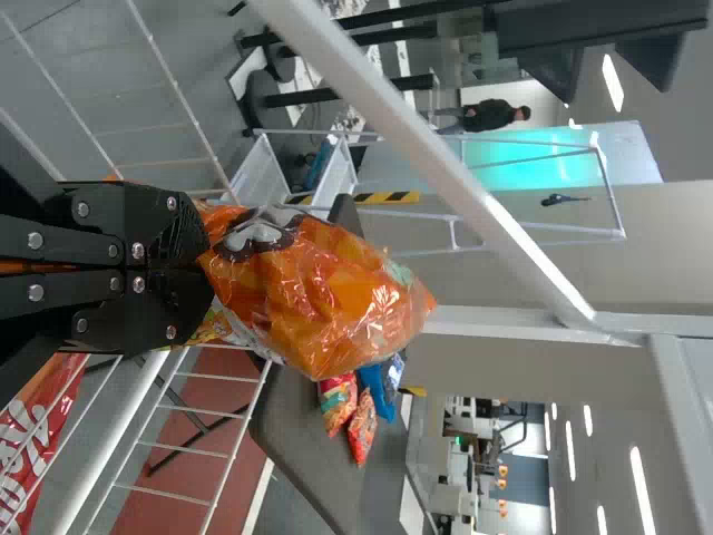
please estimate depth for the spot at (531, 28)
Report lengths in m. Approximately 1.62 meters.
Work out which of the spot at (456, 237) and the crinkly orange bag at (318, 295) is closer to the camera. The crinkly orange bag at (318, 295).
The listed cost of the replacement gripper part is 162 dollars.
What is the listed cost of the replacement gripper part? 162 dollars
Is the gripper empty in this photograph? No, the gripper is holding an orange bag.
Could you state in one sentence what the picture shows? The picture shows a black robotic gripper grasping a crinkly orange package in an indoor workspace, with other packets on a dark surface behind it.
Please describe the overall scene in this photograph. A black gripper holds a shiny orange bag in a large indoor space, and the image appears rotated onto its side. Several smaller colourful packets lie on a dark surface beyond it, near white metal frames and wire racks. A person in dark clothing stands in the background near a bright turquoise panel.
